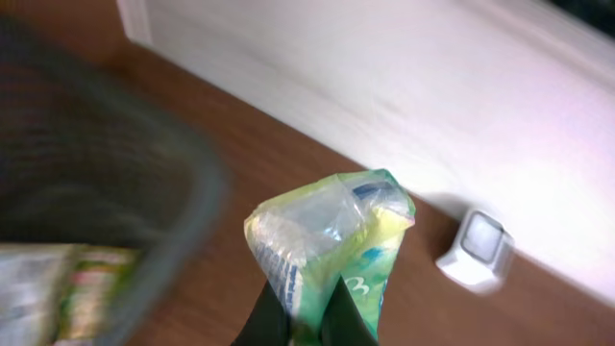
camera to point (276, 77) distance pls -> 60.5 cm
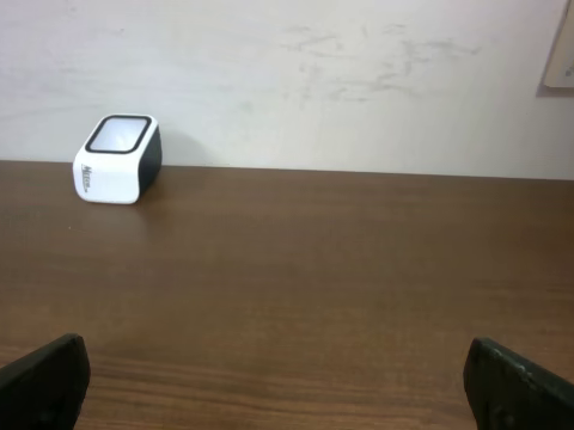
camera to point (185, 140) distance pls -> 62.2 cm
